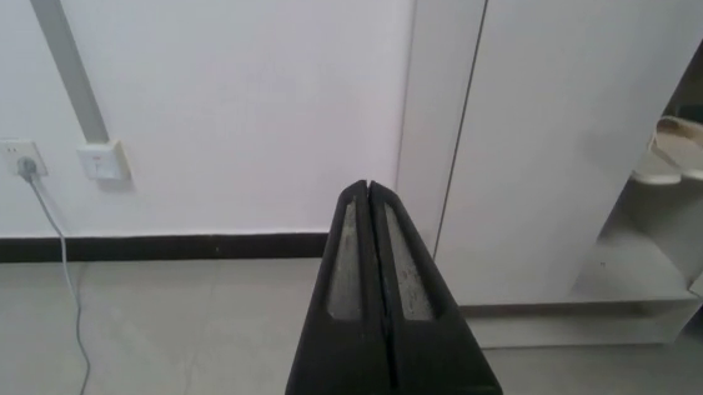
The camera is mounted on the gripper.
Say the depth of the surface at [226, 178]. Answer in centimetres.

67.2

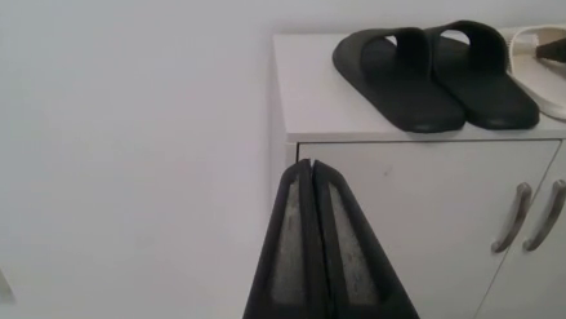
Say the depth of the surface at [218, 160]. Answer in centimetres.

58.6

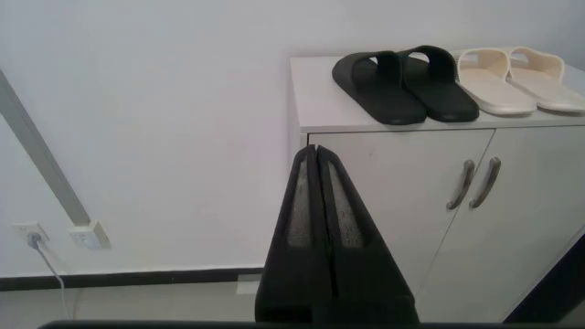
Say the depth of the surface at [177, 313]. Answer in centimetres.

77.2

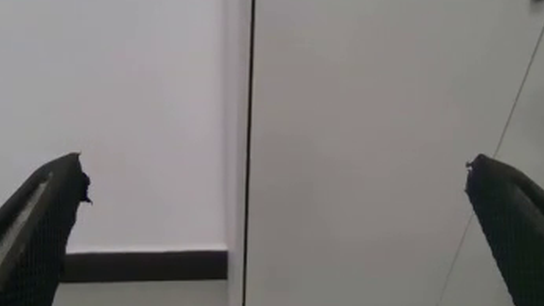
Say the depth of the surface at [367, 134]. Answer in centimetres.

40.6

